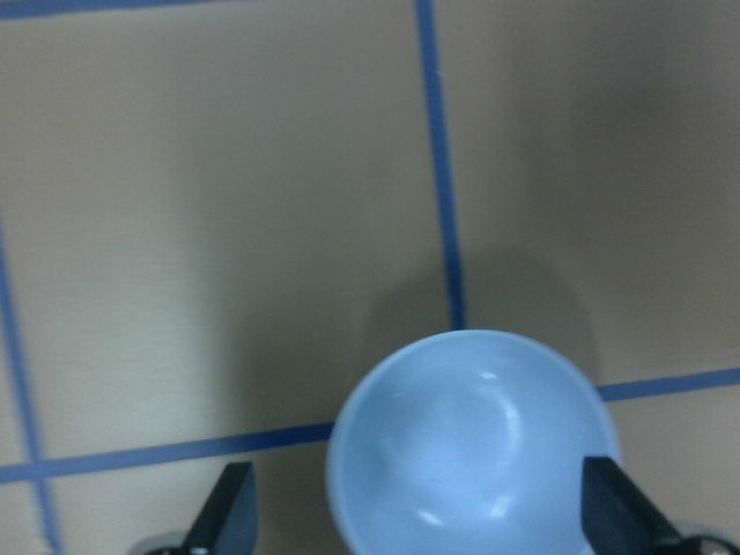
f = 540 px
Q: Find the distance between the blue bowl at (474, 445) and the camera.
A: 12.7 inches
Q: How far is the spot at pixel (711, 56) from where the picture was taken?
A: 12.4 inches
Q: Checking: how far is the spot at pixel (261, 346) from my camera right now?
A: 13.1 inches
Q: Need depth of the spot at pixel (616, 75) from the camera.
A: 12.4 inches
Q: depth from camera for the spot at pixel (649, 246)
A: 13.1 inches
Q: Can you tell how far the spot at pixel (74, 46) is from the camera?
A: 11.8 inches
